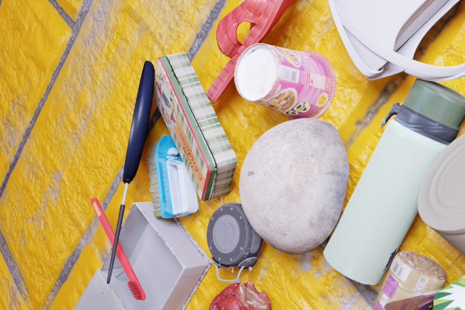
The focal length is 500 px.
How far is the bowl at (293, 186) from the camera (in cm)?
62.6
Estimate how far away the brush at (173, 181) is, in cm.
80.2
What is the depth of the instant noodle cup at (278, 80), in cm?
64.2
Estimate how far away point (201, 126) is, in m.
0.719
